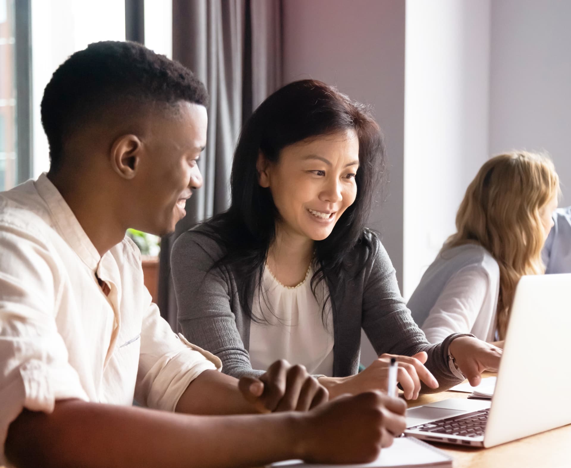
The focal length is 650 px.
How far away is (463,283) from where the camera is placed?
2027 millimetres

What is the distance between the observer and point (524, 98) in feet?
11.7

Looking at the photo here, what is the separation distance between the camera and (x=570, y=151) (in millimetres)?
3395

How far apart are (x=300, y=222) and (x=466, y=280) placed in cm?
70

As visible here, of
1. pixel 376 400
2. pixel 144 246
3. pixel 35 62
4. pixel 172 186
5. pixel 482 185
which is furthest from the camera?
pixel 144 246

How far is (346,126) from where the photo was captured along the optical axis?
5.13 feet

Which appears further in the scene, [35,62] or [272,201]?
[35,62]

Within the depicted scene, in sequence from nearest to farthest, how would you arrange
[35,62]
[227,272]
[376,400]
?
[376,400], [227,272], [35,62]

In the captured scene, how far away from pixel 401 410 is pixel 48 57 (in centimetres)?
266

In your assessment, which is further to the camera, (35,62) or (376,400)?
(35,62)

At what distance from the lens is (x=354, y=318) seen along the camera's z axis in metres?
1.67

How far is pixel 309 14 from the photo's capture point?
10.7 feet

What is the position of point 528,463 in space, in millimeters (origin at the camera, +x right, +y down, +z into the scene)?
(317, 300, 854)

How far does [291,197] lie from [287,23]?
2011 millimetres

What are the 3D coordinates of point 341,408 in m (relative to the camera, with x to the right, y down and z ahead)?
(0.06, 0.19, 0.70)

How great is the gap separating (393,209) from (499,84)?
1153 mm

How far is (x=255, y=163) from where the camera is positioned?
1.62 m

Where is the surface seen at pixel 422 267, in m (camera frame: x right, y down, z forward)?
(0.67, 0.16, 3.18)

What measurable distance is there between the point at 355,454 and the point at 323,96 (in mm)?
1032

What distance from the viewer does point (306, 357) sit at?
1659mm

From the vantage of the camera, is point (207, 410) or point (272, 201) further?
point (272, 201)

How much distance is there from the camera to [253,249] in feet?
5.33

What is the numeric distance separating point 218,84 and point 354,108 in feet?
4.80
